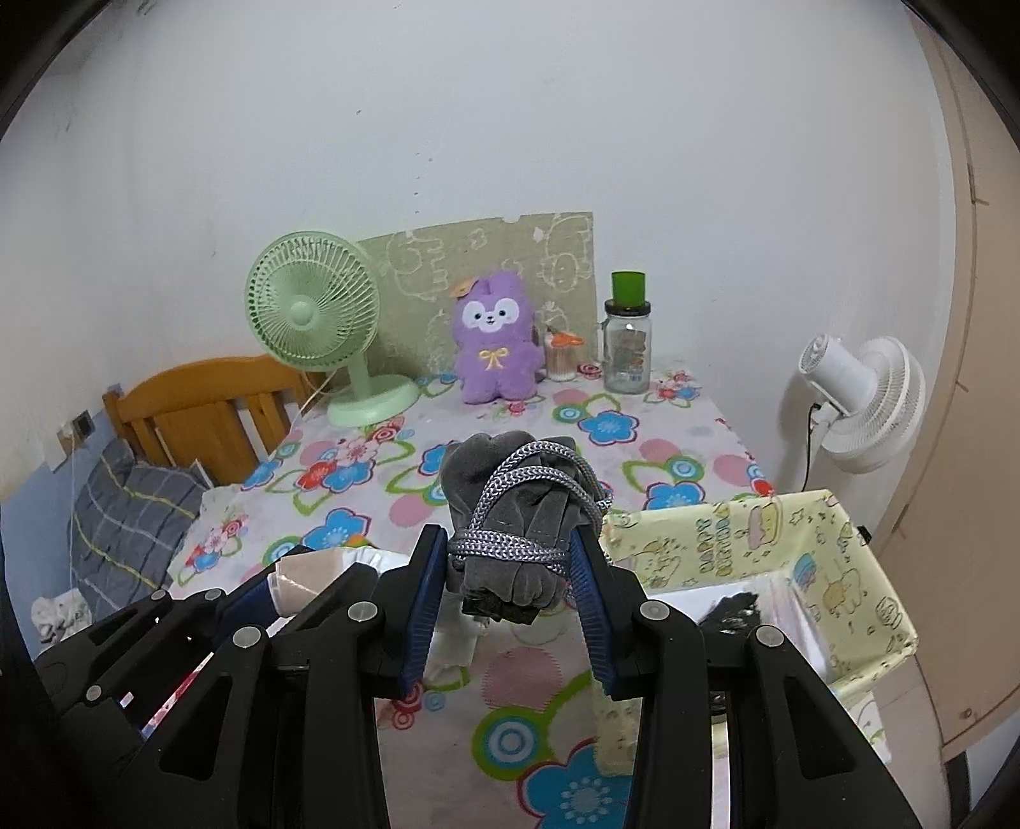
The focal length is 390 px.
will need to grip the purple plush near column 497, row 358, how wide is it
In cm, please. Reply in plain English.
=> About 12.6 centimeters, judging by the image.
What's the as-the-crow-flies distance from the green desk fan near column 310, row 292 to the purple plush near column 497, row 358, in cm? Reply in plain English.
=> Around 29.4 centimeters.
